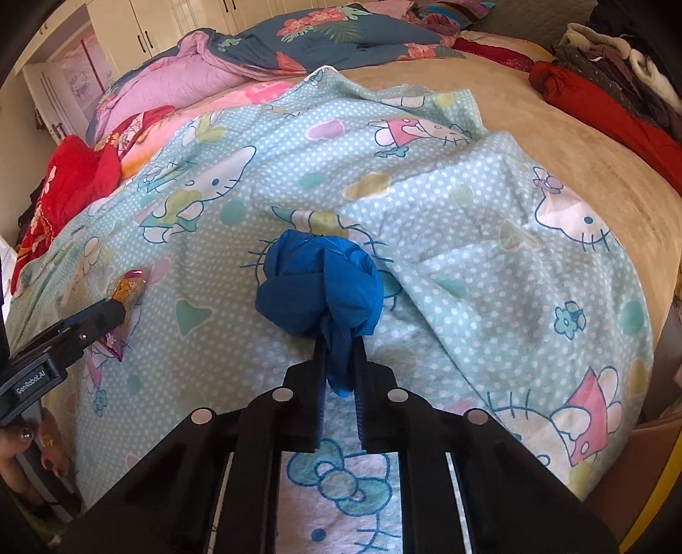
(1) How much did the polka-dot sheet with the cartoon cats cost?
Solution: I can't tell the sheet's price from a photo.
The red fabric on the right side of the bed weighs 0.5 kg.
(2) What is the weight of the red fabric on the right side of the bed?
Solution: 0.5 kg
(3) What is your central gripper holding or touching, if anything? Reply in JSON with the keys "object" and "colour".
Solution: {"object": "bundled fabric", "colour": "blue"}
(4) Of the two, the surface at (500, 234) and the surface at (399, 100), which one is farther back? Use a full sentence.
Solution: Between the surface at (399, 100) and the surface at (500, 234), the one that lies farther from the camera is the surface at (399, 100).
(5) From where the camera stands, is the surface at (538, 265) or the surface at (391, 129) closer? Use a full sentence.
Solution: The surface at (538, 265) and the surface at (391, 129) differ in depth, and the closer of them is the surface at (538, 265).
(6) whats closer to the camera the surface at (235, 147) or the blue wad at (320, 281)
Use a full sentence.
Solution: Between the surface at (235, 147) and the blue wad at (320, 281), the one that comes first in depth is the blue wad at (320, 281).
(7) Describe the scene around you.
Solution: I'm looking down at a bed with a light blue, polka-dot cartoon cat sheet spread over it, and a blue bundle of fabric lies in front of my gripper. Another black gripper, held by a hand, is at the left near a small shiny packet. Further back are rumpled bedding, piles of clothes or fabric, and cream-coloured cabinets.
